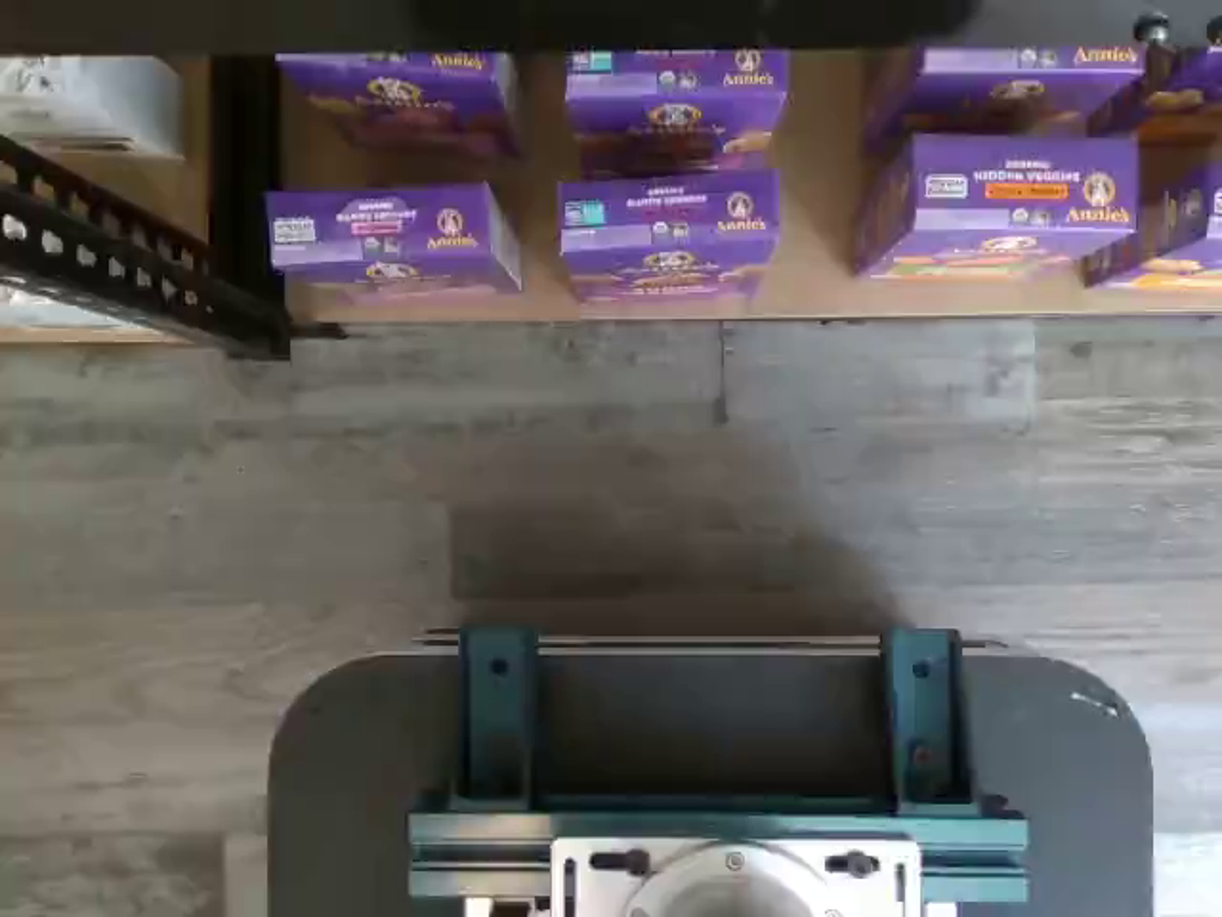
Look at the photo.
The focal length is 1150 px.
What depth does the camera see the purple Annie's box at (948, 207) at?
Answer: Maybe 714 mm.
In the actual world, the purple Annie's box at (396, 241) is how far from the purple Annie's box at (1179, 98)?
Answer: Looks like 554 mm.
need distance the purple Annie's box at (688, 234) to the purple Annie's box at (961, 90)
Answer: 211 mm or so.
